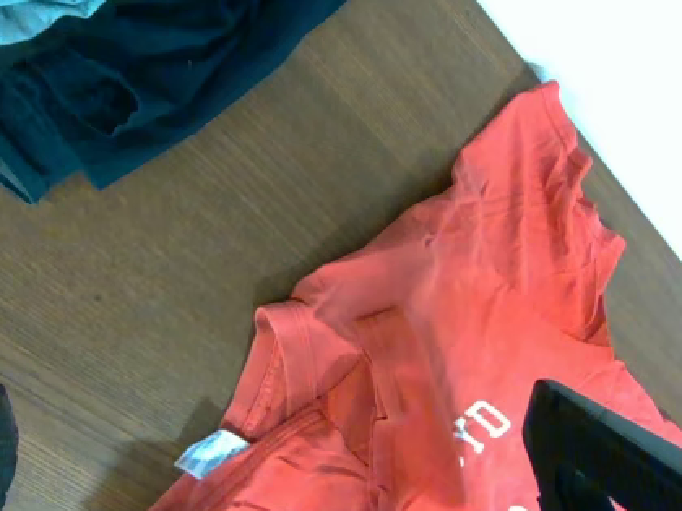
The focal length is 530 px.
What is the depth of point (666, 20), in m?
0.337
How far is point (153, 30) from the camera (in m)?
0.279
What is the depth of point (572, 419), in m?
0.081
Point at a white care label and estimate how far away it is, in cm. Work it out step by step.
Pixel: (220, 445)
Opposite edges: (184, 470), (235, 435)
Apparent size = sqrt((235 - 184)^2 + (470 - 435)^2) = 62 px
True size: about 3.6 cm
Distance = focal length * true size / apparent size = 530 * 3.6 / 62 = 30.8 cm
